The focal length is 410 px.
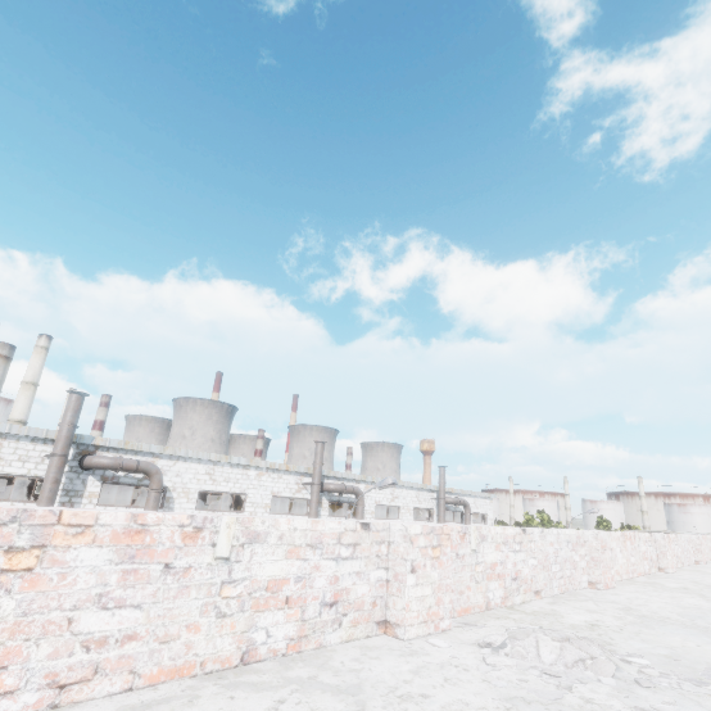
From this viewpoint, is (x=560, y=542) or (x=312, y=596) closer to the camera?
(x=312, y=596)

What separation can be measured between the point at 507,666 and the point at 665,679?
0.99 m

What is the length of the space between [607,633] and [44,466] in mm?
20652

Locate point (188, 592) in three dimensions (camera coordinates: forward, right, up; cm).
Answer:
(216, -90, -129)

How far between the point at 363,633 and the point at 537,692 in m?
1.21

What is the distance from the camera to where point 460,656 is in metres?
2.64

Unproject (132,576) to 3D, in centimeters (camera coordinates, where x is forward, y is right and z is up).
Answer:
(200, -110, -112)

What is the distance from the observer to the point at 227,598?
2289mm

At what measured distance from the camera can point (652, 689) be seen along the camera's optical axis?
2290 millimetres

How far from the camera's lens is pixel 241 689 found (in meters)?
1.98

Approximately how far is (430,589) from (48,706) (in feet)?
8.06

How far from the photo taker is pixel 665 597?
18.1 ft

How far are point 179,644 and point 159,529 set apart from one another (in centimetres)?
60

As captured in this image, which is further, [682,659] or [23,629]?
[682,659]

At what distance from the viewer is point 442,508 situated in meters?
33.3

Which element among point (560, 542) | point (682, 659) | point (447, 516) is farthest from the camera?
point (447, 516)

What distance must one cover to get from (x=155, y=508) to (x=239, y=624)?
19178 millimetres

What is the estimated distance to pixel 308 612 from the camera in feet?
8.60

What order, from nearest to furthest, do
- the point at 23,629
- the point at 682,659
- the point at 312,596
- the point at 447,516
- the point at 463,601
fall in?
1. the point at 23,629
2. the point at 312,596
3. the point at 682,659
4. the point at 463,601
5. the point at 447,516

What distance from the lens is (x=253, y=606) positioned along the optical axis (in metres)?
2.38

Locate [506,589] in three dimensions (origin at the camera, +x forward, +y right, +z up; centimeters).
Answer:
(431, 164, -258)

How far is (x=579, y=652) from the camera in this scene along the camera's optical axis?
2577mm

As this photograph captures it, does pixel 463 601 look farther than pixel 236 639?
Yes
